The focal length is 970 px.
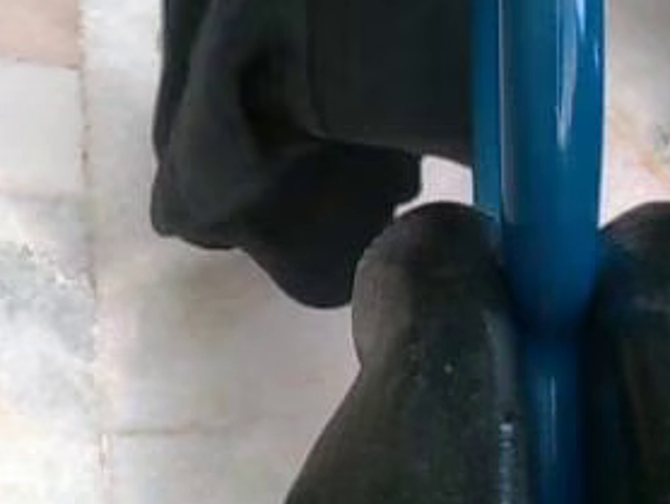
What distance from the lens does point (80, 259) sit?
73.6cm

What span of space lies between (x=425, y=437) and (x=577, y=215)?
0.086 feet

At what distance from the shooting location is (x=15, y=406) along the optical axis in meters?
0.694

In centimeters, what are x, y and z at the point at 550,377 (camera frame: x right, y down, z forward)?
(1.8, 1.0, 7.7)

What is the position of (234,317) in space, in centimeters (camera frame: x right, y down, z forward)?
(-7.5, 5.0, 75.4)

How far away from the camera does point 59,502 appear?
2.263 ft

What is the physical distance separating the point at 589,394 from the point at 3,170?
0.725 meters

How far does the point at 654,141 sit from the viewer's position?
88.6cm

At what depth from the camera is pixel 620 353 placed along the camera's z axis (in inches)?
2.75

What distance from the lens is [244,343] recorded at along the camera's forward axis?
0.751m

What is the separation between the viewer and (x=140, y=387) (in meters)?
0.722

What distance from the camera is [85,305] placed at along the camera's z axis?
0.726m

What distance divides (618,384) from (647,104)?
0.889 metres

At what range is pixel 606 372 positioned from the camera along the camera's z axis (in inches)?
2.81

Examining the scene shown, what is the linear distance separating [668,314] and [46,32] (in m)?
0.784

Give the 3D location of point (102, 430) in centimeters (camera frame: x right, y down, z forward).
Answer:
(-16.2, 12.6, 70.8)
